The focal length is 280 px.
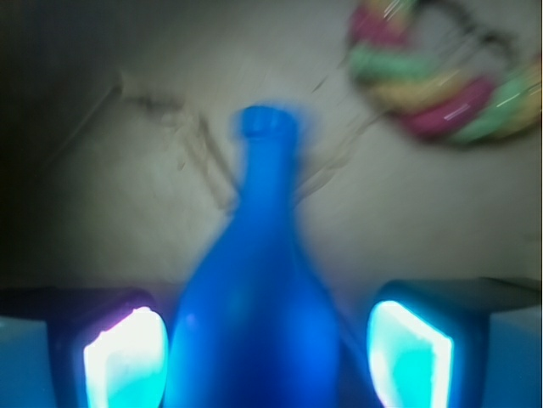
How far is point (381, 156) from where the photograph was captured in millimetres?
94

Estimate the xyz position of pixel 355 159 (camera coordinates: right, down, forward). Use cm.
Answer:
(3.4, -1.7, 9.5)

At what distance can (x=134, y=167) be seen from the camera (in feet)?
0.33

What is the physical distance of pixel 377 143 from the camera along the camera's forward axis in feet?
0.31

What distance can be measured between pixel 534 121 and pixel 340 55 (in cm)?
7.1

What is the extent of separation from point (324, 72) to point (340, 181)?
40 millimetres

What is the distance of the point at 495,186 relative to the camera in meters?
0.09

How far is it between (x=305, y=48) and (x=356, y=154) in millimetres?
43

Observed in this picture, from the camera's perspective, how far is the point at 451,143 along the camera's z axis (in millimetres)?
90

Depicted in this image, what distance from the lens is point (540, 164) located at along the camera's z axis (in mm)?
83

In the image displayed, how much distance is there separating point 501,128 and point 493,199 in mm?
24

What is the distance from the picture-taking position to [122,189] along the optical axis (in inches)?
3.94

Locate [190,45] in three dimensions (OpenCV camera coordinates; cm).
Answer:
(-2.5, -6.0, 10.2)

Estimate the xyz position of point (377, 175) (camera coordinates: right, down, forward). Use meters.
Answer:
(0.040, -0.011, 0.094)

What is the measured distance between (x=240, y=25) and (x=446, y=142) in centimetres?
8.4

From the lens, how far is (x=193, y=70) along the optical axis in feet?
0.33

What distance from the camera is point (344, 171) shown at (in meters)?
0.10

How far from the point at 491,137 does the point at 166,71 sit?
117 millimetres
